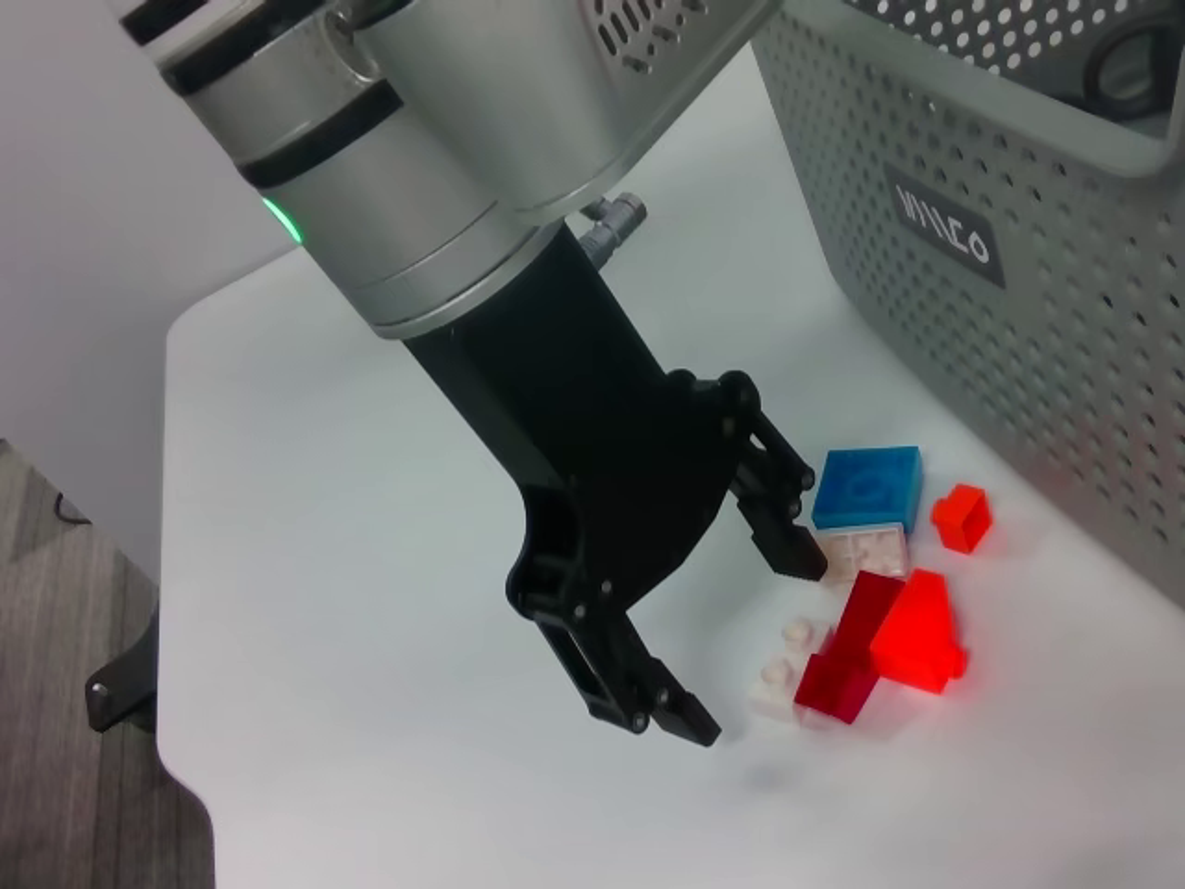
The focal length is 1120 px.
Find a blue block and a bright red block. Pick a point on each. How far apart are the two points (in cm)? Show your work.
Blue block: pixel (871, 486), depth ≈ 37.9 cm
Bright red block: pixel (960, 517), depth ≈ 34.9 cm
Gap across the image ≈ 2.2 cm
Depth gap = 37.9 - 34.9 = 3.0 cm
Total distance = √(gap across the image² + depth gap²) = √(2.2² + 3.0²) = 3.7 cm
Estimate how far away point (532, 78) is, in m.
0.204
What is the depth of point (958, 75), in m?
0.250
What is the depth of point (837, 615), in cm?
36.2
